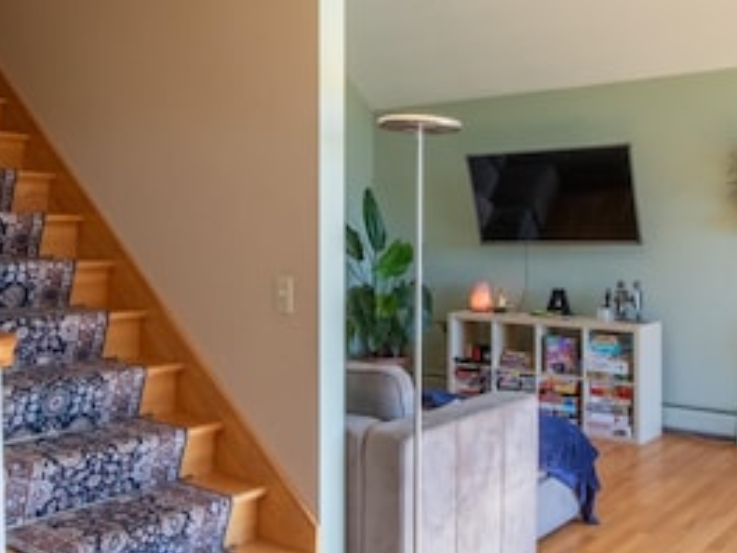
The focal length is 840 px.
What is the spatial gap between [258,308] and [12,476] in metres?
0.94

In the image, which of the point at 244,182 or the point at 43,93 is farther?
the point at 43,93

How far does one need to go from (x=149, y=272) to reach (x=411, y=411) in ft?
3.96

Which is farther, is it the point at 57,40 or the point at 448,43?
the point at 448,43

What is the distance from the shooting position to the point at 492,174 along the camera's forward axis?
649 centimetres

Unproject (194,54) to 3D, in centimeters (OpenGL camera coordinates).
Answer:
(-67, 85, -311)

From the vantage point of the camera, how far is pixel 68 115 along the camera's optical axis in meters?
3.80

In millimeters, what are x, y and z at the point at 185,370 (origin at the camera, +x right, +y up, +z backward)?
(-708, -352, -3253)

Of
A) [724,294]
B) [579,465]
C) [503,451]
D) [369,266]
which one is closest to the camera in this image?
[503,451]

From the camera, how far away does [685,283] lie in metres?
5.84

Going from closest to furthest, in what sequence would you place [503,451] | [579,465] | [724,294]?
[503,451]
[579,465]
[724,294]

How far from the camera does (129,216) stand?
11.5 ft

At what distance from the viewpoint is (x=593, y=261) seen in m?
6.26

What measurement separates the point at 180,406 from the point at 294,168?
1.09 m

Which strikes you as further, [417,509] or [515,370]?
[515,370]

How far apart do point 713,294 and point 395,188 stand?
2.79 meters

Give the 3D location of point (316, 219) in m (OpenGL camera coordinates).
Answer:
(-0.17, 0.19, -2.74)

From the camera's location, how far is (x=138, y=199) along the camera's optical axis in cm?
346

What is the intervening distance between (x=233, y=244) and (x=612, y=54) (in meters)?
3.76

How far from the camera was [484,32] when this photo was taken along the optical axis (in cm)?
585

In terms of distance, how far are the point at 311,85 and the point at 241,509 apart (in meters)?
1.45

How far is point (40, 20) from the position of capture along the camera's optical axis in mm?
3913

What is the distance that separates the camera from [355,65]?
6.65 metres
